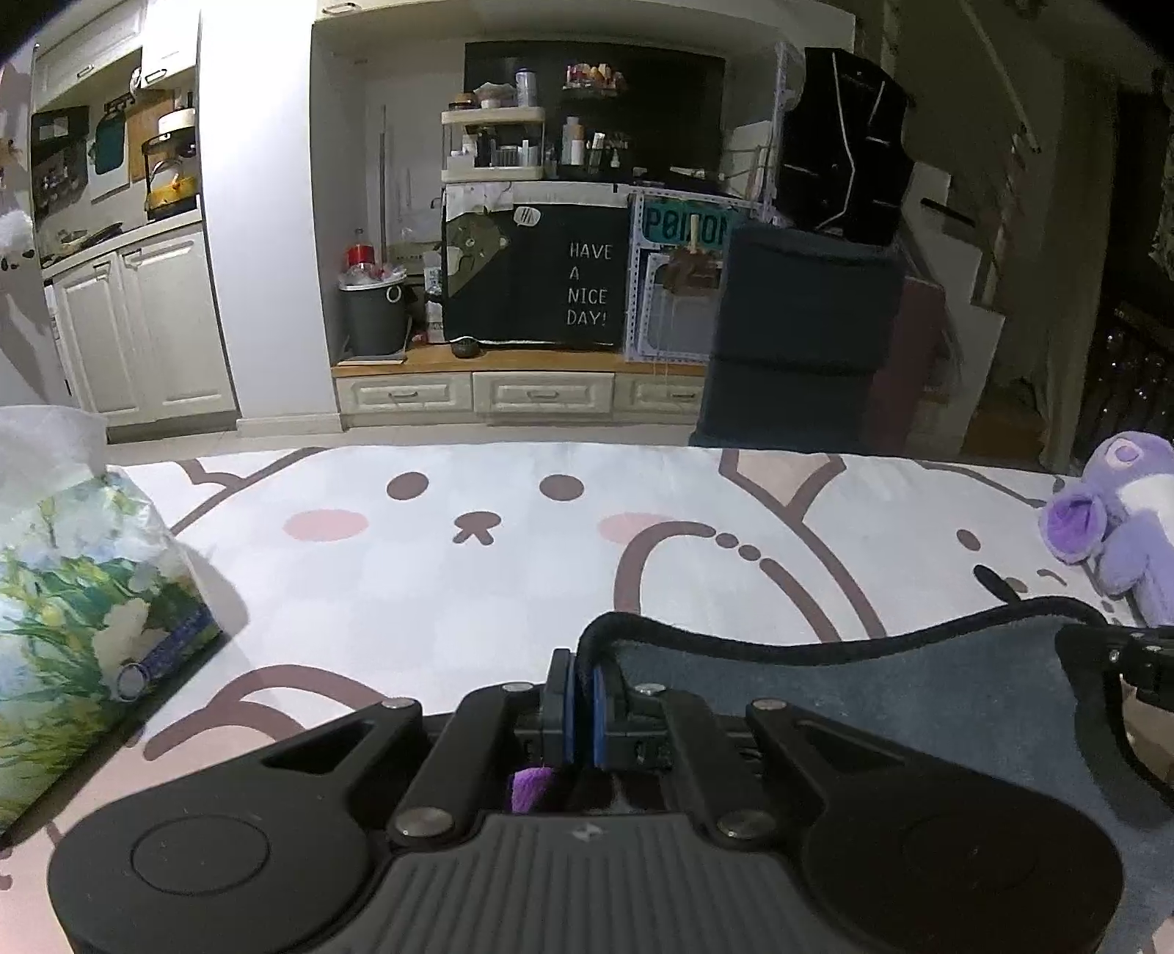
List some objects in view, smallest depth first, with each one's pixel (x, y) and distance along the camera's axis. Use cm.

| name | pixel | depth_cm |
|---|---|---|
| dark gray chair | [803, 332] | 88.3 |
| black vest | [844, 165] | 127.6 |
| green license plate | [668, 221] | 149.2 |
| white storage rack | [640, 247] | 154.2 |
| black chalkboard sign | [556, 274] | 165.1 |
| gray trash bin | [377, 320] | 168.3 |

